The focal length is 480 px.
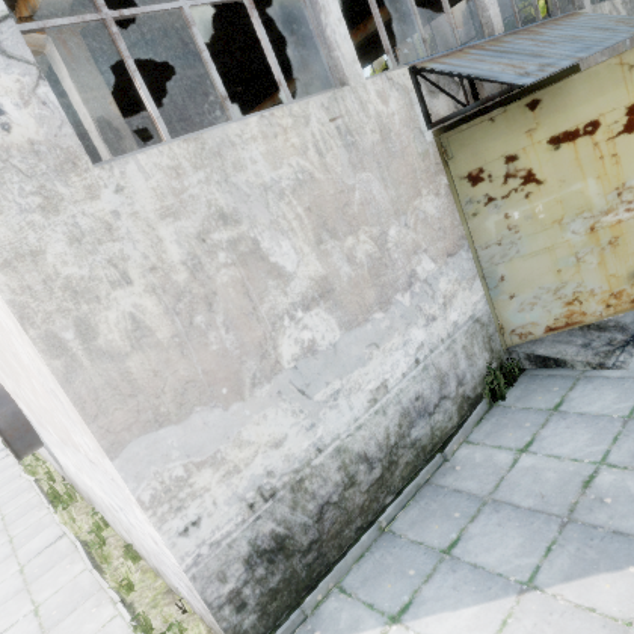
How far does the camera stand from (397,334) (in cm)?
713

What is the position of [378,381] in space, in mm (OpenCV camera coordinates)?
(867, 936, 6823)

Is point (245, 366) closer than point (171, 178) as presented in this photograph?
No

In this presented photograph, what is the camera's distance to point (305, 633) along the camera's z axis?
17.3 ft

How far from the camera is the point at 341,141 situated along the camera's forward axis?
6.69m

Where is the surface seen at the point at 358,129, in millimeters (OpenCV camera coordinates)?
(569, -2557, 6896)

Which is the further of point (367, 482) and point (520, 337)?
point (520, 337)

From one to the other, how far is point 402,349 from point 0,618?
8422mm

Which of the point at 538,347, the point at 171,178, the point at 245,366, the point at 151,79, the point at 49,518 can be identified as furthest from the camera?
the point at 151,79

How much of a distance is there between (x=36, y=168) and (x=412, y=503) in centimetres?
590

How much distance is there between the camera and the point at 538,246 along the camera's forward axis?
322 inches

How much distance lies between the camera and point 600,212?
781 cm

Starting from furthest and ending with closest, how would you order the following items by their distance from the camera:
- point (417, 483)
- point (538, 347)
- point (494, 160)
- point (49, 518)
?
point (49, 518)
point (538, 347)
point (494, 160)
point (417, 483)

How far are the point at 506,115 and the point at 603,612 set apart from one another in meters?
6.69

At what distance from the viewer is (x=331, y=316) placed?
20.9 feet

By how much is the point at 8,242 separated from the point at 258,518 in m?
3.82

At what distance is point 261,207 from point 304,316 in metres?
1.40

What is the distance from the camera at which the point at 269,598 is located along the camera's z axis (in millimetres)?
5501

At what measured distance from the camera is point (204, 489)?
5116 millimetres

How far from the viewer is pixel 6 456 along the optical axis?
18.7 metres

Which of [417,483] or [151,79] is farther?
[151,79]

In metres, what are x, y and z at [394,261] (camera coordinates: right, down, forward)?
(1.14, -0.78, 7.19)

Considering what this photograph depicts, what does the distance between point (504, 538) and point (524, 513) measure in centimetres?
43
